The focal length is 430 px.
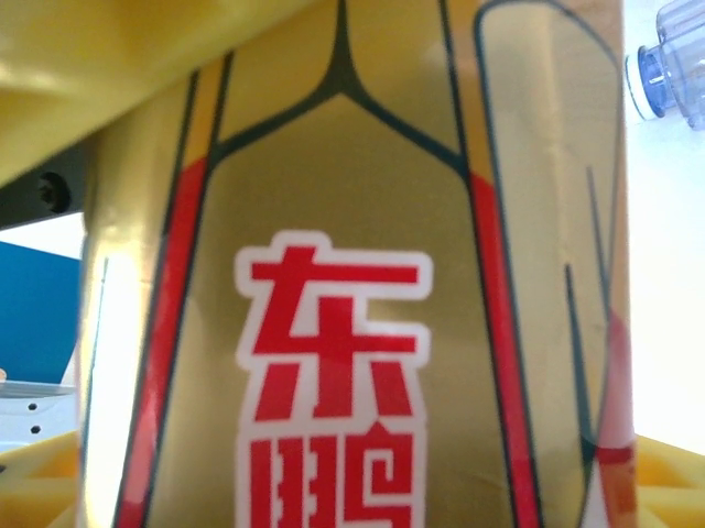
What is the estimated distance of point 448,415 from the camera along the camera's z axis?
0.186 ft

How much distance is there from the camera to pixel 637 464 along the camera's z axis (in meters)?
0.063

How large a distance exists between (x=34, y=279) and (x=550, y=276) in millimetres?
661

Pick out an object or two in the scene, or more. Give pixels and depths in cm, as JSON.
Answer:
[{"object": "label", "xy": [353, 330], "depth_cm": 5.6}]

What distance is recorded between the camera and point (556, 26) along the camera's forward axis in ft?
0.202

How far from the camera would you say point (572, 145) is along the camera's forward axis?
6.3 cm

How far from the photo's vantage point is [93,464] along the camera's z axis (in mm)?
54

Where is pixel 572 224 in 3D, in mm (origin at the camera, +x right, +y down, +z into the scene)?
(32, -6, 62)

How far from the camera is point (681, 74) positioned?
6.80 inches

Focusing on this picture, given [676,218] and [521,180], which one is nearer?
[521,180]

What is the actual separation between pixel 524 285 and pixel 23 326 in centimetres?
68.4

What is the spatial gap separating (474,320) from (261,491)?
3.5 centimetres

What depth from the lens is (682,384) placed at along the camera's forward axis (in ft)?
0.590

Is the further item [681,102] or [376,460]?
[681,102]

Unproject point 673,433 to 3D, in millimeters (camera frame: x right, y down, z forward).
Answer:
(134, 71, 178)

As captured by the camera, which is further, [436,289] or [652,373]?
[652,373]

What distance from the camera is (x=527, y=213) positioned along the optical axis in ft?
0.197

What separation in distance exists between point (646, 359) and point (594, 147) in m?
0.171
